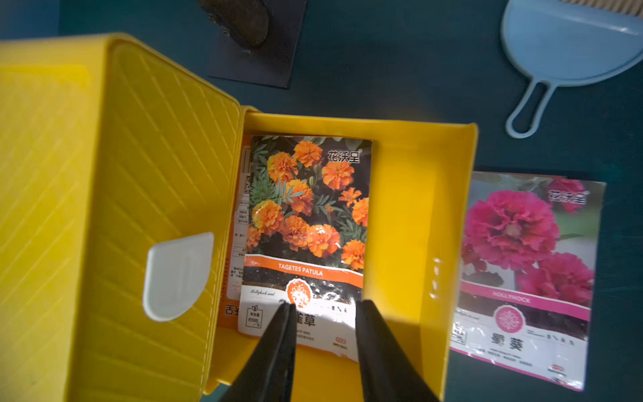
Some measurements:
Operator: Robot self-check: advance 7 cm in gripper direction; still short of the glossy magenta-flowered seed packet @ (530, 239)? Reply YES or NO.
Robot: YES
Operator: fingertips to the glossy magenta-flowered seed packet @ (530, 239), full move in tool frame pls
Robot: right: 19.7 cm, down: 4.9 cm, forward: 11.6 cm
